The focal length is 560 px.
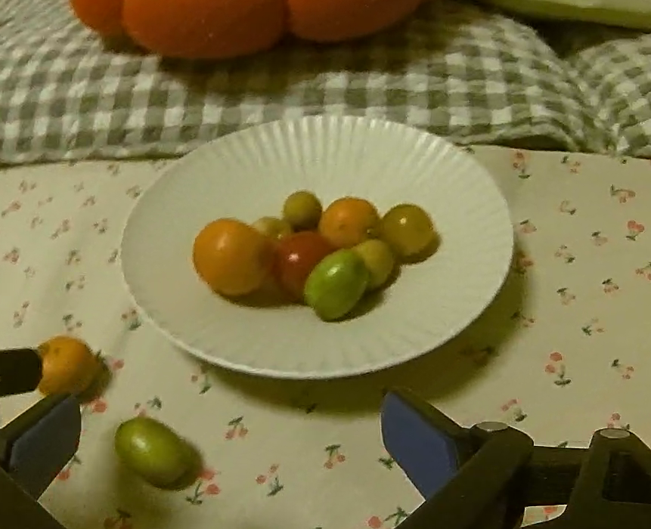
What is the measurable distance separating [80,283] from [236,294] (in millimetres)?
117

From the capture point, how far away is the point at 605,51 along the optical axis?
47.4 cm

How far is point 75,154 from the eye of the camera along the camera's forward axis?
425 millimetres

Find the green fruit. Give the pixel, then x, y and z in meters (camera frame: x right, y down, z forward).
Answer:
(153, 451), at (-0.072, 0.081, 0.225)

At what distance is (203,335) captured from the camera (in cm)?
25.6

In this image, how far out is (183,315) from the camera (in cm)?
26.7

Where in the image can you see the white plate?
[458, 193]

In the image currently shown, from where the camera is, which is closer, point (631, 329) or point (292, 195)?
point (631, 329)

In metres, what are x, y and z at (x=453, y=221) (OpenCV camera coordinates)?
(0.073, -0.024, 0.315)

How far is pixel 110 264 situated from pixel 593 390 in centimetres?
29.2

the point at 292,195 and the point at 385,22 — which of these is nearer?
the point at 292,195

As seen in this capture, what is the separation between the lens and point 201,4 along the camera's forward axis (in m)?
0.370

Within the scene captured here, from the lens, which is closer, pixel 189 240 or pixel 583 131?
pixel 189 240

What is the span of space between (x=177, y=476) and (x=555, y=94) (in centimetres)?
37.5

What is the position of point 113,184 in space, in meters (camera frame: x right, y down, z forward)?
(-0.161, -0.062, 0.408)

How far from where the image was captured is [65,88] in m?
0.432

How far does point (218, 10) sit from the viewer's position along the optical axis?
372 millimetres

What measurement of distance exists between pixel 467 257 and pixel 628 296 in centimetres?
10.7

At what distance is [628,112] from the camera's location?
39.4 cm
